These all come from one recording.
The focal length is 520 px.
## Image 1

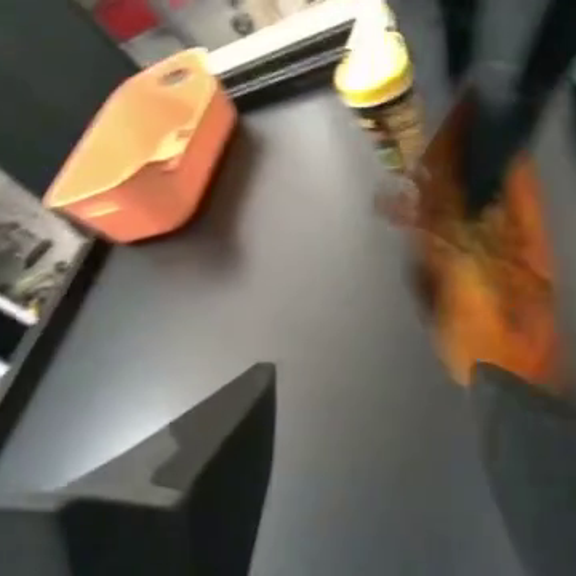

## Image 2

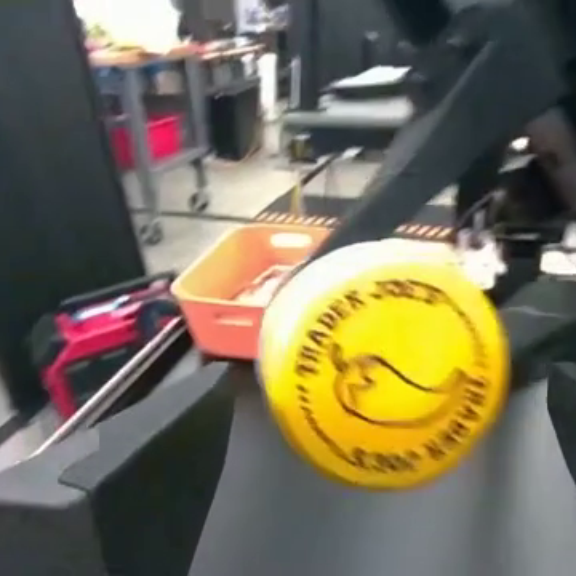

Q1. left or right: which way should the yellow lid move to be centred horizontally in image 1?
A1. left

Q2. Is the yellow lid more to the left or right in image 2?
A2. right

